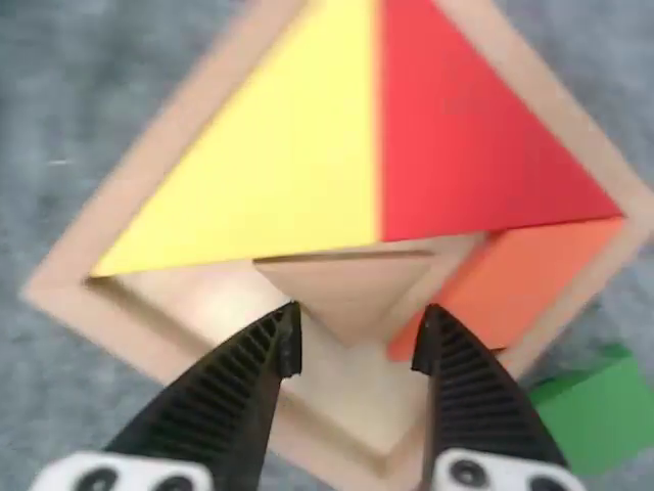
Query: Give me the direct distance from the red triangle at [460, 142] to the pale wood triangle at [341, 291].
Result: 4.9cm
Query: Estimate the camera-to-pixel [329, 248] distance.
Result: 11.7cm
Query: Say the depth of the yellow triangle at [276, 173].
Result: 11.1cm
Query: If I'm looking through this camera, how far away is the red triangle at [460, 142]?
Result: 11.6cm
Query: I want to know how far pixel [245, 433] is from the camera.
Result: 8.3cm
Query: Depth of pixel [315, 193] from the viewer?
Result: 11.3cm
